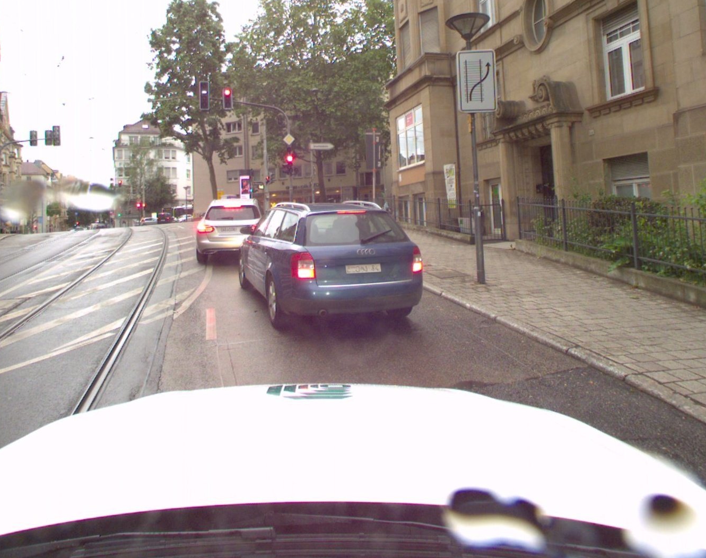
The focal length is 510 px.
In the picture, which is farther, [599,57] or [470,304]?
[599,57]

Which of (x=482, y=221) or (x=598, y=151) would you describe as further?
(x=482, y=221)

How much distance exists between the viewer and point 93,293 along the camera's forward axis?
831 cm

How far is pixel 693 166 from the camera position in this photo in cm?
867

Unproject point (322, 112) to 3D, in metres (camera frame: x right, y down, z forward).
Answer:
(-3.12, -16.13, 48.75)

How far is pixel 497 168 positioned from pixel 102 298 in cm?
1205

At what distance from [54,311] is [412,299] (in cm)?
511

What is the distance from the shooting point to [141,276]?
9816 mm

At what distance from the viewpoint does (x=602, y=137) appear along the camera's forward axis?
11727 millimetres

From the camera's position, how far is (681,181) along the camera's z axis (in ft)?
29.2

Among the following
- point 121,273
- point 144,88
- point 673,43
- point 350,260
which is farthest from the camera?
point 144,88

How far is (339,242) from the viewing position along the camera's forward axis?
5.60 m

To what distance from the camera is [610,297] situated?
24.2 ft

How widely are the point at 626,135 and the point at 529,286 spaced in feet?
17.3

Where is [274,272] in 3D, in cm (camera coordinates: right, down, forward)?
(-92, -9, 590)

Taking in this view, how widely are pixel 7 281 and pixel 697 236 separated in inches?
462

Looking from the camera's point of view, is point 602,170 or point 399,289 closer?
point 399,289

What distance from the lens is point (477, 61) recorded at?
26.7 ft

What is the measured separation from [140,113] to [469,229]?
148ft

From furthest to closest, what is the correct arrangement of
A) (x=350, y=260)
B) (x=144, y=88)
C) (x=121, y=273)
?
(x=144, y=88)
(x=121, y=273)
(x=350, y=260)

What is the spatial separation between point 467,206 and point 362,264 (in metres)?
13.0

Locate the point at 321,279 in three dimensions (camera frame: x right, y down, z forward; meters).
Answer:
(-0.36, -0.01, 5.54)

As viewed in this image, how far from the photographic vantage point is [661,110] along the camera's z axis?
10.3 m
